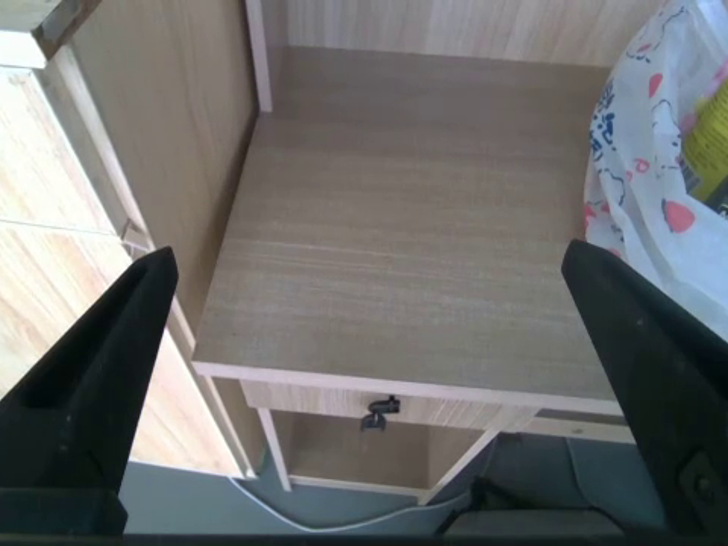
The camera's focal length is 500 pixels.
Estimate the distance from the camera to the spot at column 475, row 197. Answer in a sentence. Relative to the camera, the spot at column 475, row 197 sits at a depth of 523 mm.
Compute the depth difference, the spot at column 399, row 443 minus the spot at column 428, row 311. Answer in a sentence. From the viewpoint, the spot at column 399, row 443 is farther than the spot at column 428, row 311 by approximately 502 mm.
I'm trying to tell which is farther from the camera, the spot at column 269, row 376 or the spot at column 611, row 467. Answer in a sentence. Comparing the spot at column 269, row 376 with the spot at column 611, row 467, the object at greater depth is the spot at column 611, row 467.
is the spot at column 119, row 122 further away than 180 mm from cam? Yes
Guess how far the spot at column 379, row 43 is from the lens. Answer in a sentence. From where the picture was taken, the spot at column 379, row 43 is about 650 mm away.
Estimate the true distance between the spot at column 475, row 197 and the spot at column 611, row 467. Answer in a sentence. The distance of the spot at column 475, row 197 from the spot at column 611, row 467 is about 817 mm.
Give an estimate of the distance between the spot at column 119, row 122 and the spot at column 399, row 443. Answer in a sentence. The actual distance between the spot at column 119, row 122 and the spot at column 399, row 443 is close to 797 mm.
